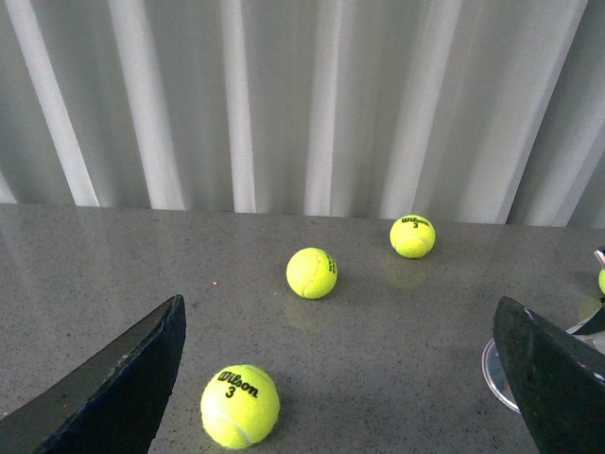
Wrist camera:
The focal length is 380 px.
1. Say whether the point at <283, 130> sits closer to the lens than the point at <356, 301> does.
no
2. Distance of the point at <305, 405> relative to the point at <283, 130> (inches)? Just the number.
17.4
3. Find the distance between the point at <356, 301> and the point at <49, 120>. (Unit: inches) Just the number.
22.5
